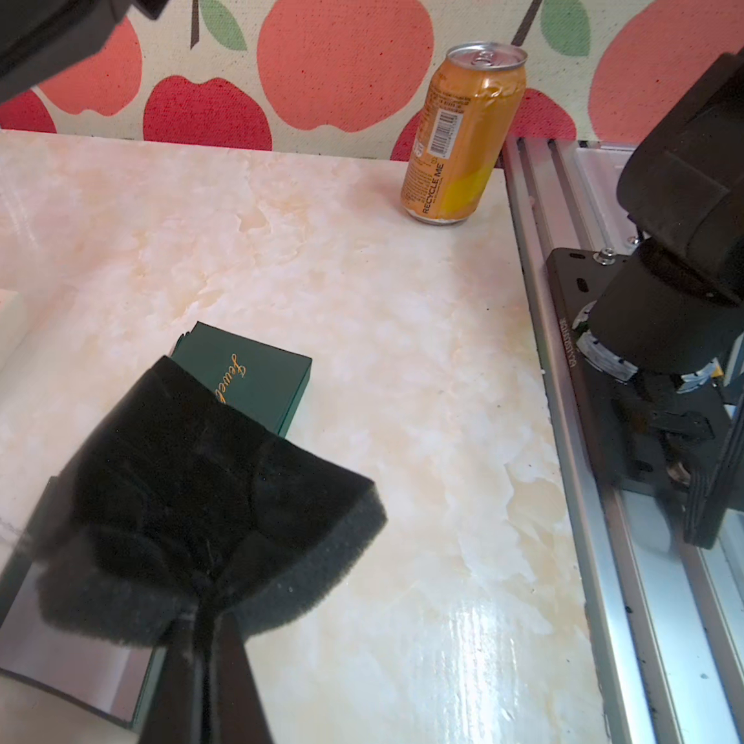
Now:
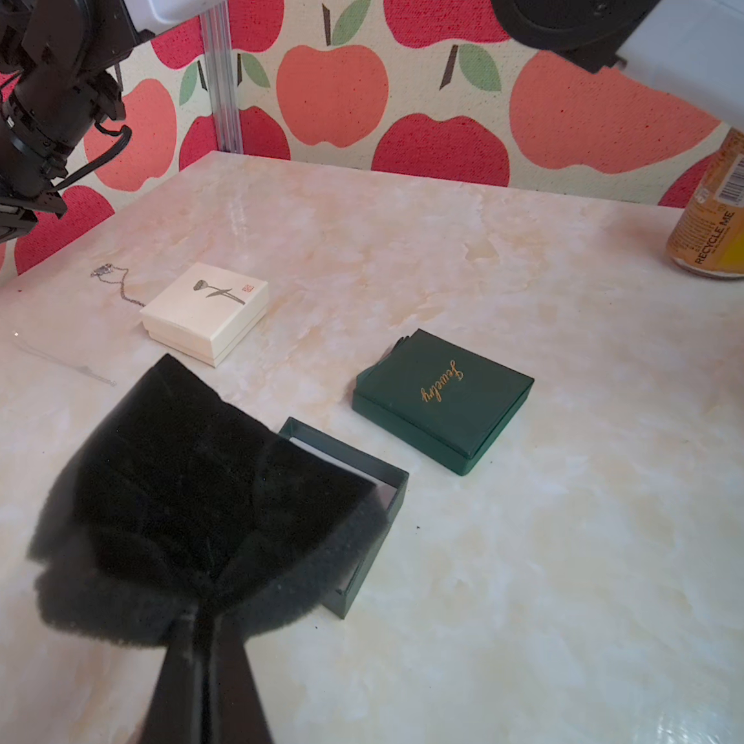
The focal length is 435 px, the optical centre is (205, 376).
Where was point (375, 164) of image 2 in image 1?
[144, 133]
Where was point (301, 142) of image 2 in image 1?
[63, 111]
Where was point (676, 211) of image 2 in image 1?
[403, 165]
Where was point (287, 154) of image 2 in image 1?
[50, 126]
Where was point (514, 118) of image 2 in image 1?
[264, 79]
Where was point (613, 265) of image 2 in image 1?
[364, 222]
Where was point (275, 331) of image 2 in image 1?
[42, 351]
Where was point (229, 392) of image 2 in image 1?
out of view
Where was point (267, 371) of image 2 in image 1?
[35, 406]
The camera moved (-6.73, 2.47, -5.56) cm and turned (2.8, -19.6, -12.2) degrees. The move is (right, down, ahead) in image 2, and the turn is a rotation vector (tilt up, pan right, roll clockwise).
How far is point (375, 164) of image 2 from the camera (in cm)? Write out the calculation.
Match in image 1: (144, 133)
Lens distortion: small, but non-square pixels can throw off triangulation
Depth by eye ≈ 67.2 cm
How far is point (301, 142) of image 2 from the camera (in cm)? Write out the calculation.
Match in image 1: (63, 111)
Lens distortion: small, but non-square pixels can throw off triangulation
Depth by eye ≈ 73.4 cm
